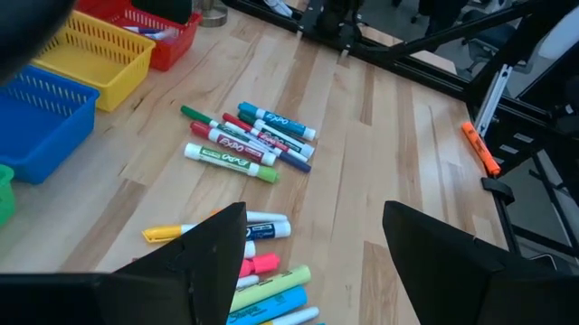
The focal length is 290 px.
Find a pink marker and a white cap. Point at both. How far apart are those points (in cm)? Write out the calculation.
Pink marker: at (264, 157), depth ≈ 38.9 cm
White cap: at (192, 148), depth ≈ 36.5 cm
Offset in the image plane ≈ 8.9 cm
Depth offset = 38.9 − 36.5 = 2.4 cm
Straight-line distance = √(offset in the image plane² + depth offset²) = √(8.9² + 2.4²) = 9.2 cm
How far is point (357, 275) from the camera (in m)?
0.340
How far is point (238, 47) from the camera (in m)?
0.549
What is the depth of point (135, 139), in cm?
36.4
